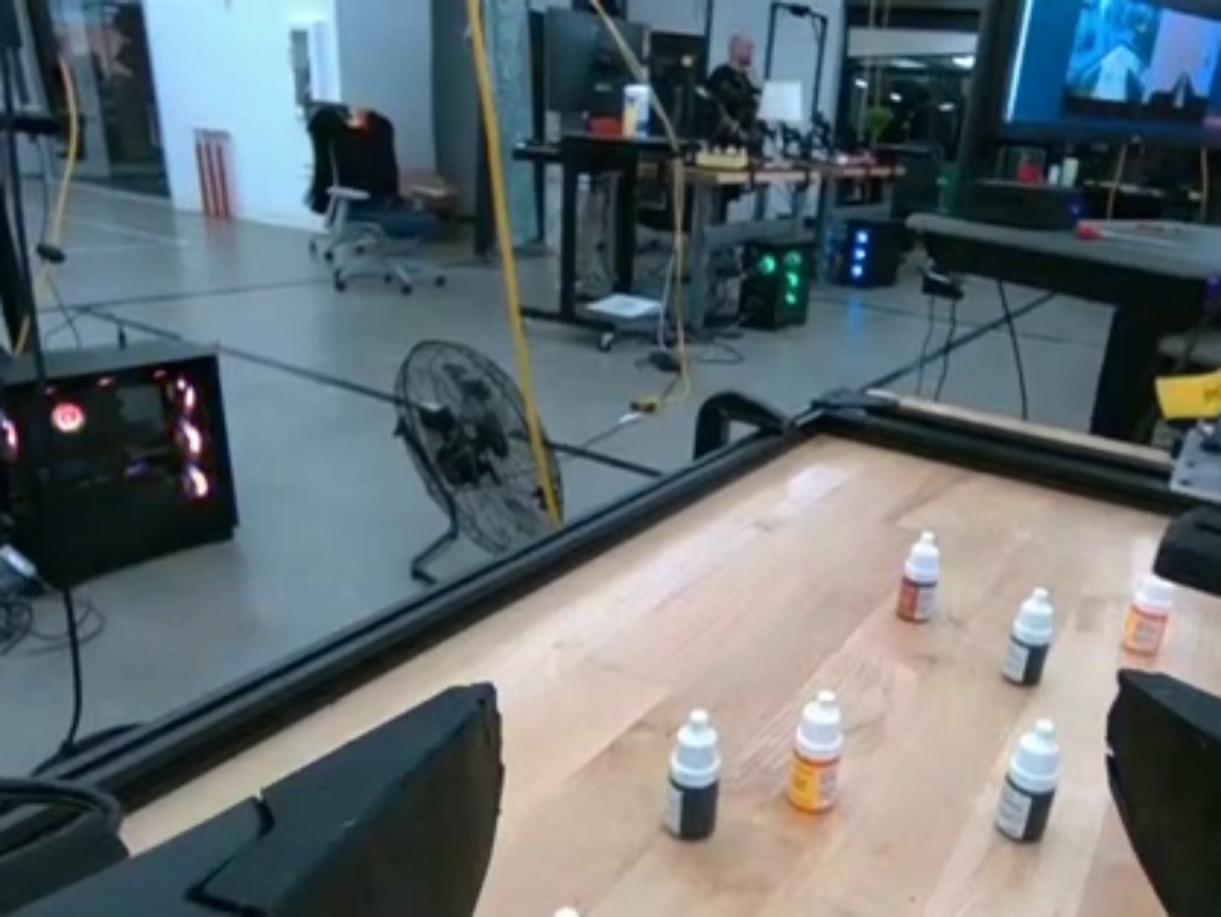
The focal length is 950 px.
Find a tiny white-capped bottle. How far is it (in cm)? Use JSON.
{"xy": [1032, 778], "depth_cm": 35.4}
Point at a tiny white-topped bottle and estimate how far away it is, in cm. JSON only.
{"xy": [1032, 632], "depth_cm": 45.8}
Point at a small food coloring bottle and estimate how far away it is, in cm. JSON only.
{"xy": [816, 734], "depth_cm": 36.0}
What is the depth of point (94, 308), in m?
3.54
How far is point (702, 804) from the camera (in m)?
0.35
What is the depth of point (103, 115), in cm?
497.4
